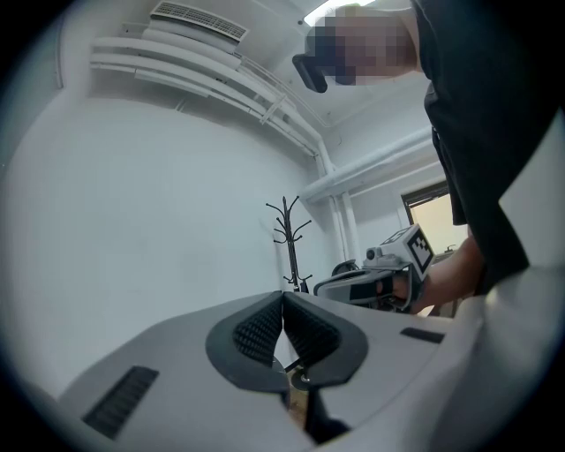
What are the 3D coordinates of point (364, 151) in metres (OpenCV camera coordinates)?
(1.050, -0.971, 1.440)

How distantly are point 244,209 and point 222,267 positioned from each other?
53.7 cm

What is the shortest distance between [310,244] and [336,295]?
154.9 cm

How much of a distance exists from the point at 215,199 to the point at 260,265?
2.251 feet

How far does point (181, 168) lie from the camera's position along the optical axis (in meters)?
0.85

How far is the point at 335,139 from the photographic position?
5.708 feet

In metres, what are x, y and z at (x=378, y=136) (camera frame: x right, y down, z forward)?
(1.231, -1.164, 1.313)

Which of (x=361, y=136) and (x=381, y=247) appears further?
(x=361, y=136)

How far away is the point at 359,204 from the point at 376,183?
1.174 feet

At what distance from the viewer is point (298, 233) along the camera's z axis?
1.57 m

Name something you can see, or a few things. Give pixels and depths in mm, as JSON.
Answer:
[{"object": "coat rack", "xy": [289, 237], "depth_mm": 1114}]

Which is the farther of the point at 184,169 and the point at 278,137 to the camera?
the point at 278,137

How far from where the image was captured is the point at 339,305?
81mm

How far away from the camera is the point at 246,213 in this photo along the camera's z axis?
118.8 cm

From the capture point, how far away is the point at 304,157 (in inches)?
86.82

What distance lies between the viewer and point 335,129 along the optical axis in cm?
175.6

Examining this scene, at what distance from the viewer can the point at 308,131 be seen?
1537 millimetres

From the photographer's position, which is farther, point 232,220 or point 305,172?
point 305,172
